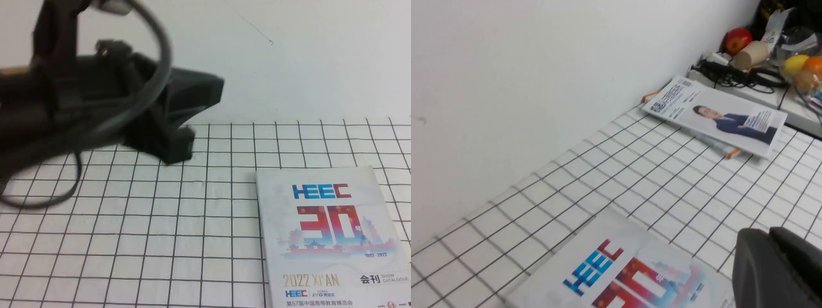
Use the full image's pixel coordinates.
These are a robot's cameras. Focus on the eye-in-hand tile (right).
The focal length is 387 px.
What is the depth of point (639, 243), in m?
0.61
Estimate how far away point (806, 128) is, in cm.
100.1
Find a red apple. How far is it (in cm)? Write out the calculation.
Location: (737, 39)
Endpoints: (730, 31), (743, 47)
Span in the image = sqrt((743 - 730)**2 + (47 - 31)**2) = 21 px
Real span ~ 6.8 cm
Distance from the camera = focal length * real span / span in the image = 387 * 6.8 / 21 = 125.3 cm
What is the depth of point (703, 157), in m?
0.83
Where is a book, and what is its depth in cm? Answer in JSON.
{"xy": [622, 275], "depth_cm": 55.8}
